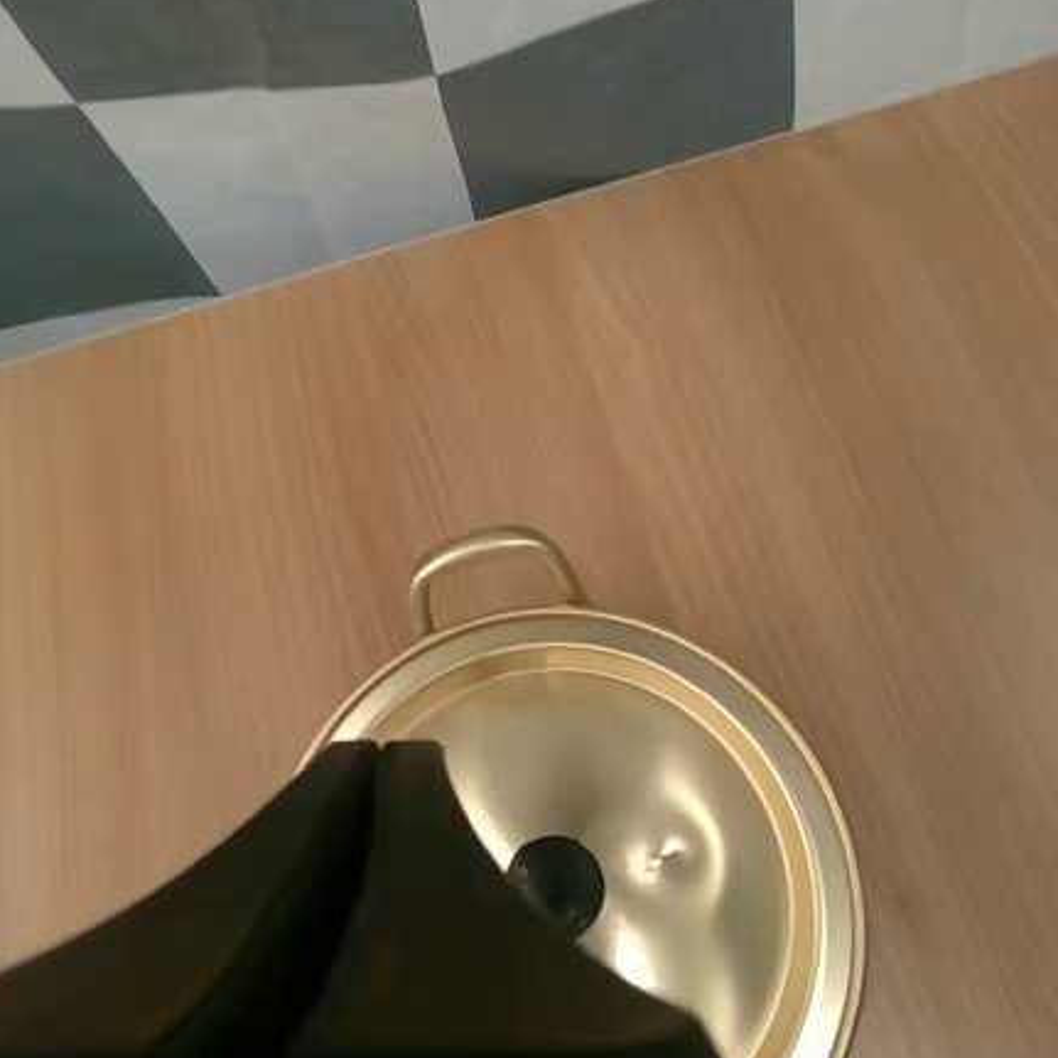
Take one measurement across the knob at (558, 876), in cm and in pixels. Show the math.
True size ≈ 2.6 cm
Edge pixels: (526, 844), (597, 915)
Apparent size = √((597 - 526)² + (915 - 844)²) = 100 px
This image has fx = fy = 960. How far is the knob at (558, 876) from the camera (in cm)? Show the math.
Depth = focal length · true size / apparent size = 960 · 2.6 / 100 = 25.0 cm
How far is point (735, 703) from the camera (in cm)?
28.5
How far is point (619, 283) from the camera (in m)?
0.429
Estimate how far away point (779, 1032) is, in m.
0.268
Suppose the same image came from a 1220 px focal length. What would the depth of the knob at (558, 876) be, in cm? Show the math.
Depth = focal length · true size / apparent size = 1220 · 2.6 / 100 = 31.7 cm
